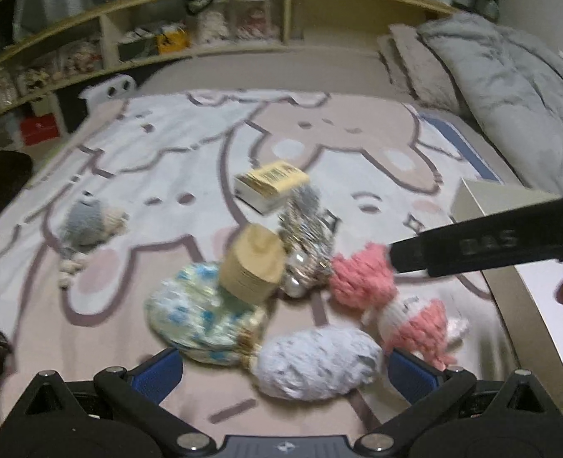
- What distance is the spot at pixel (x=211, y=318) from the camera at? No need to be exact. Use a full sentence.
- The spot at pixel (x=211, y=318) has a depth from the camera of 21 centimetres.
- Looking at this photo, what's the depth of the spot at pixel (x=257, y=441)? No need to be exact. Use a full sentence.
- From where the picture was taken, the spot at pixel (x=257, y=441) is about 6 centimetres away.
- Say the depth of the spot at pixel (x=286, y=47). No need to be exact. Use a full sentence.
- The spot at pixel (x=286, y=47) appears at a camera distance of 103 centimetres.
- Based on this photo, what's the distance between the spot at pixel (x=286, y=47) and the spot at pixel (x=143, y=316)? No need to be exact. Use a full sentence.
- In the real scene, the spot at pixel (x=286, y=47) and the spot at pixel (x=143, y=316) are separated by 111 centimetres, point to point.
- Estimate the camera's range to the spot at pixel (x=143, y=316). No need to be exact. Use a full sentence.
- Relative to the camera, the spot at pixel (x=143, y=316) sits at a depth of 23 centimetres.
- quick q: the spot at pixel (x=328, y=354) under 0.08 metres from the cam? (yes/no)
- No.
